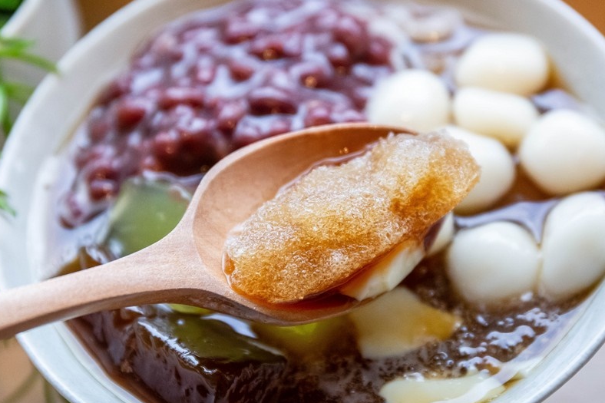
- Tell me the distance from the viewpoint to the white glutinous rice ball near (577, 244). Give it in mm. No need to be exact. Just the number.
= 209
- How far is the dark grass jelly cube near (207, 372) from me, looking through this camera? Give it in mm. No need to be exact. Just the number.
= 193
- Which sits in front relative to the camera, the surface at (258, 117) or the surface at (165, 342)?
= surface at (165, 342)
